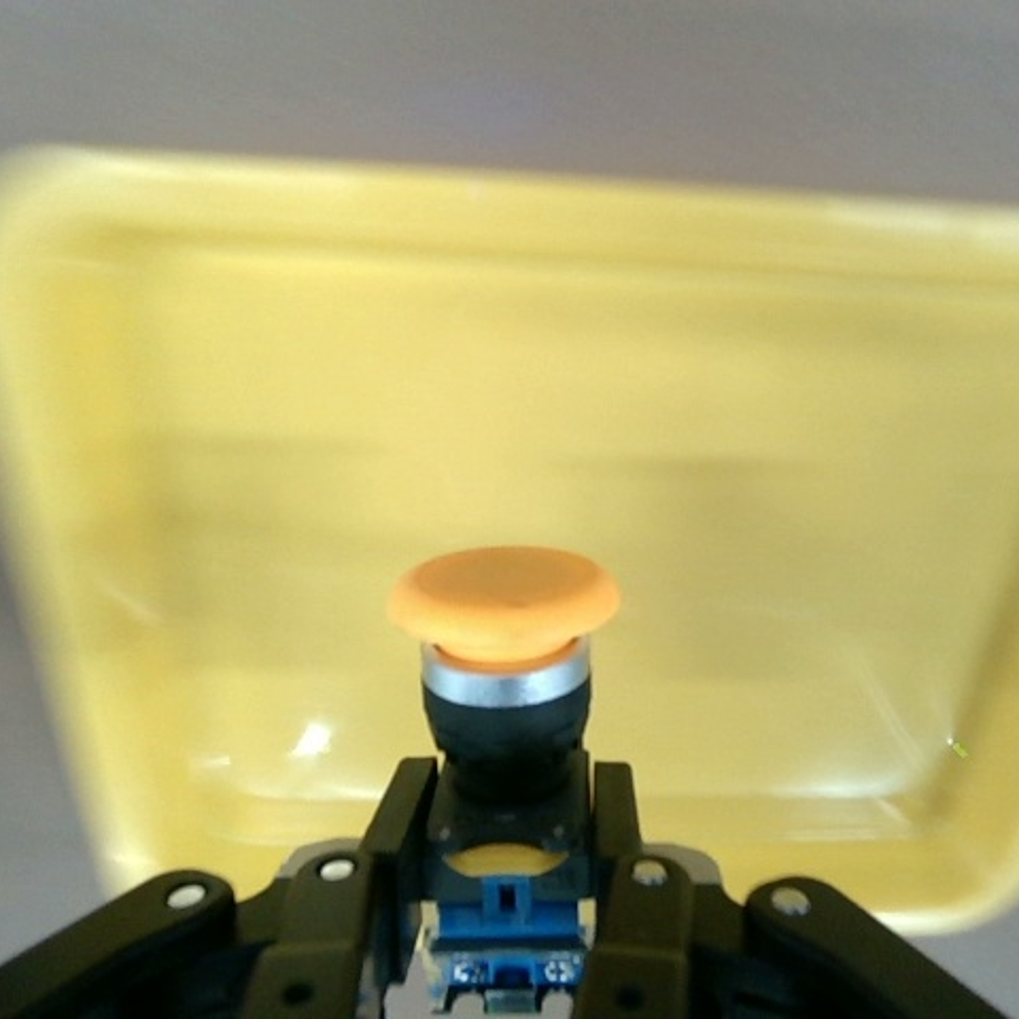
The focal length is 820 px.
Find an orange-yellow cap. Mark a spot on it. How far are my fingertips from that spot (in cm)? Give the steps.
Where the fingertips would meet: at (520, 811), depth ≈ 16.4 cm
Orange-yellow cap: at (510, 603), depth ≈ 13.6 cm
Ahead = object depth - fingertip depth = 13.6 - 16.4 = -2.8 cm
Right of the fingertips ≈ 0.0 cm
Down from the fingertips ≈ -4.5 cm
Total distance = sqrt(ahead^2 + right^2 + down^2) = sqrt((-2.8)^2 + 0.0^2 + (-4.5)^2) = 5.3 cm
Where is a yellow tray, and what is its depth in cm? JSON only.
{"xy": [888, 457], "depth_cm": 25.3}
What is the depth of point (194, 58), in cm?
19.2
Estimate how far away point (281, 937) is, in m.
0.104
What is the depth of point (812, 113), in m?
0.208
